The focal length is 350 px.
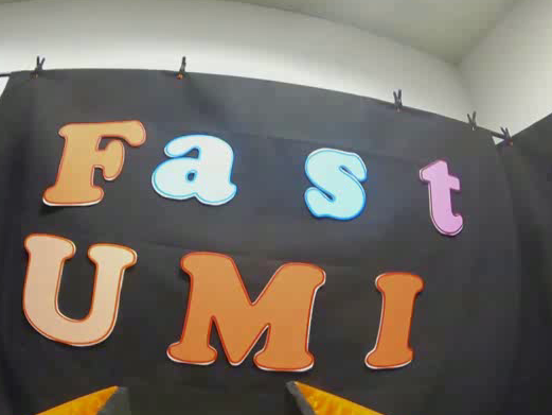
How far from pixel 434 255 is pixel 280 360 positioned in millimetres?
570

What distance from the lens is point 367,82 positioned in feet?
7.543

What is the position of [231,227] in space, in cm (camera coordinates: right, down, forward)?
(-11.6, 6.0, 88.1)

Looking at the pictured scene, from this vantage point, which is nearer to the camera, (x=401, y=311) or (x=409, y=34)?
(x=401, y=311)

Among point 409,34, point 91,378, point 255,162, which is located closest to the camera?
point 91,378

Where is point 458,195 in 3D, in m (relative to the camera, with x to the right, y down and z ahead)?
(0.638, -0.051, 1.058)

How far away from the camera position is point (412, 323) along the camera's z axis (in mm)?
860

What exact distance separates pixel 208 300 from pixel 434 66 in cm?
298.1

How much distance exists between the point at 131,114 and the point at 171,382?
0.913 meters

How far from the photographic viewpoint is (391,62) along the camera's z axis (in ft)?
8.097

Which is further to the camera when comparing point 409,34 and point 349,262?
point 409,34

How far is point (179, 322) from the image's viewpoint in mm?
777

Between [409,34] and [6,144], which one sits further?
[409,34]

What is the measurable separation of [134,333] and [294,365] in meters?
0.423

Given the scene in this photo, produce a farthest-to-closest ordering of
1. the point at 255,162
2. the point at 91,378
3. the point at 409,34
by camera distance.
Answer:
1. the point at 409,34
2. the point at 255,162
3. the point at 91,378

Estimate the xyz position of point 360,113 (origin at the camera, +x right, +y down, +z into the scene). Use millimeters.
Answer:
(307, -370, 1124)

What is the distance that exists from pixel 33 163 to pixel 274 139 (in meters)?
0.754

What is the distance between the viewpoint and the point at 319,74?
7.357 feet

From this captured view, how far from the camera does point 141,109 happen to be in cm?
98.6

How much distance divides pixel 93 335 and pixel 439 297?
38.33 inches

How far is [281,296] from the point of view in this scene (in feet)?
2.746

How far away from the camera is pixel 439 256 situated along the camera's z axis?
95.3 centimetres

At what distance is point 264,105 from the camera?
108.8 centimetres
